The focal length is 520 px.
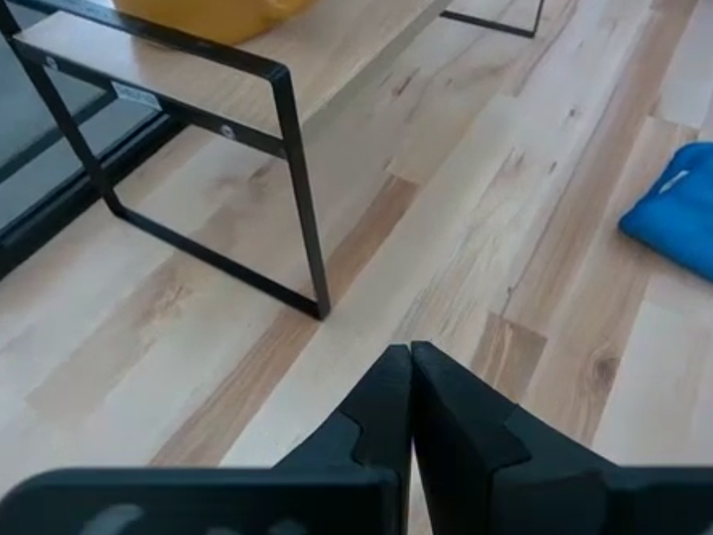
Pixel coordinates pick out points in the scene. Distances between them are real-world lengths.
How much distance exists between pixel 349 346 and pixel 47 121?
2027mm

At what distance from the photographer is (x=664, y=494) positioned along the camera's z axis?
3.5 centimetres

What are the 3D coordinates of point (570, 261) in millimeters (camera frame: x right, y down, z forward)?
(153, -4, 369)

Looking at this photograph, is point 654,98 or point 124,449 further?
point 654,98

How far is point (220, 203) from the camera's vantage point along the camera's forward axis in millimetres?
421

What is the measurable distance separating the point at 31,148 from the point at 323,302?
6.253ft

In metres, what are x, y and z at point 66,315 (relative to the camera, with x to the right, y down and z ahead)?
(-0.202, 0.034, 0.361)

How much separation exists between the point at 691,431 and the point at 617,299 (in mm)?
92

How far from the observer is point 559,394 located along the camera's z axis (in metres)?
0.309

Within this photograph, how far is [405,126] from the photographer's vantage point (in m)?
0.469

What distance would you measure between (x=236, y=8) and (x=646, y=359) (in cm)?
31.1

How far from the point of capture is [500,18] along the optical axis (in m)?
0.576

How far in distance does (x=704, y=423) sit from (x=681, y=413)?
12 millimetres

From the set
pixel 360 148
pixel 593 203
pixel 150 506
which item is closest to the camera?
pixel 150 506

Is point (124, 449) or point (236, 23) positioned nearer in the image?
point (236, 23)

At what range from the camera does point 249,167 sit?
44.5cm

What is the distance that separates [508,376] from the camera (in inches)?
12.52

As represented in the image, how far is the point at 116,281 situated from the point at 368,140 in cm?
23.7

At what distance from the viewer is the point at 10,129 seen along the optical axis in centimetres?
189.0

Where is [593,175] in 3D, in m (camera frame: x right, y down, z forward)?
(0.192, -0.074, 0.421)

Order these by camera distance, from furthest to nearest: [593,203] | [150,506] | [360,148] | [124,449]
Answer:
[360,148]
[593,203]
[124,449]
[150,506]

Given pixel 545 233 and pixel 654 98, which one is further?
pixel 654 98

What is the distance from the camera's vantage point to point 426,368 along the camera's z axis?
9.0cm
